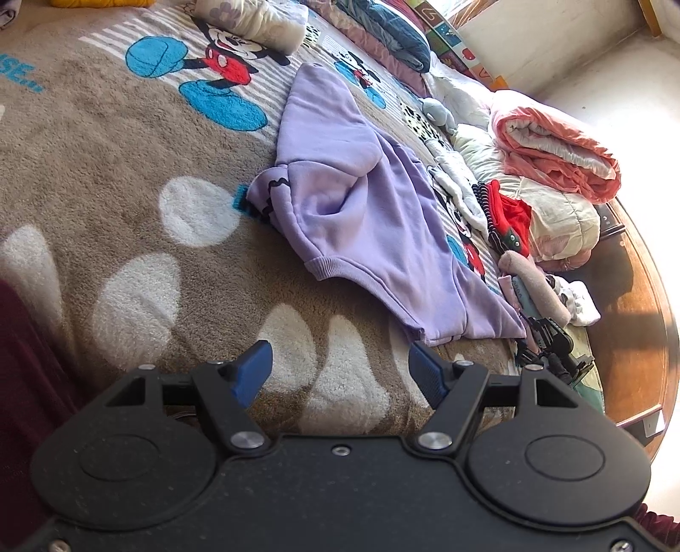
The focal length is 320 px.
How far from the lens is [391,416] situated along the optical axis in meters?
0.294

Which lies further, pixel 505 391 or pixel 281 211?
pixel 281 211

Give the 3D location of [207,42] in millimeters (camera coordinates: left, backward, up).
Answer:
(202, -350, 349)

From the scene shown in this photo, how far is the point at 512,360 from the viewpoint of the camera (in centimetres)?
56.7

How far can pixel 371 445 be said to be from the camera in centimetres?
6.0

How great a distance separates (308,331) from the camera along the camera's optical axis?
0.265m

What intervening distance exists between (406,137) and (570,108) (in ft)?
5.201

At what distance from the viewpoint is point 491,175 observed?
3.293ft

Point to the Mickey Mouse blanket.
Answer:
(106, 169)

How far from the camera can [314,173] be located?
0.300 metres

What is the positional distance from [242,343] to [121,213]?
0.130 m

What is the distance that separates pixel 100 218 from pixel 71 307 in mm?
66

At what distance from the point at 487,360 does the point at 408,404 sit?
0.240 m

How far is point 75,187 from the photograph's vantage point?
0.160 meters

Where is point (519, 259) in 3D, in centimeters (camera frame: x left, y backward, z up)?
(-45.2, -71.4, 3.9)

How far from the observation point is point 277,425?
210 mm

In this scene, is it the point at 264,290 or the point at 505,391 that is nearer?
the point at 505,391

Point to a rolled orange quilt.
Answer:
[557, 148]

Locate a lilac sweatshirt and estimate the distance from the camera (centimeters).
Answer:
[361,212], 33.7 centimeters

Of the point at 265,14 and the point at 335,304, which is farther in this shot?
the point at 265,14
